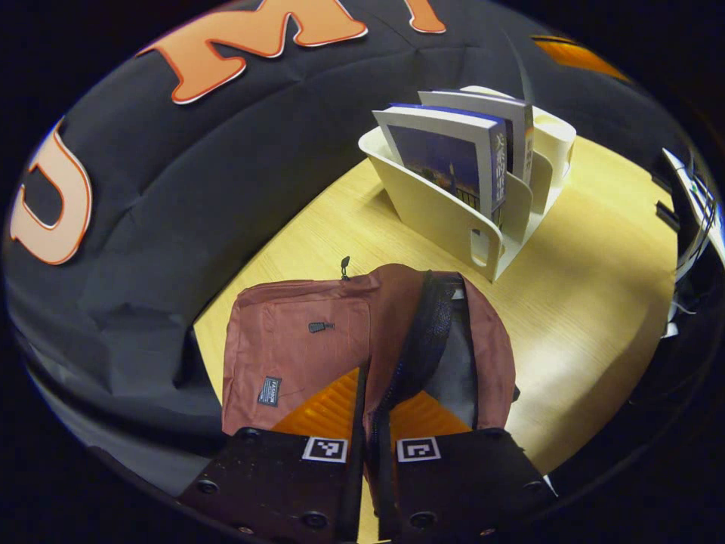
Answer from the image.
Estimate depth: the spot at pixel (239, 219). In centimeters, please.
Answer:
Estimated at 43.4 cm.
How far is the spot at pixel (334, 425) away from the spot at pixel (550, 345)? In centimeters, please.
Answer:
Looks like 32.1 cm.
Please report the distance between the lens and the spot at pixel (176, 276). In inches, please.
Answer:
15.7 in, roughly.
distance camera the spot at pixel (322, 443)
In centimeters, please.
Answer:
The depth is 6.1 cm.
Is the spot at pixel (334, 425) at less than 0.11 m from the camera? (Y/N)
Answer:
Y.
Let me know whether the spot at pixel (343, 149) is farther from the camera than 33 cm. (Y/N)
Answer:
Y.
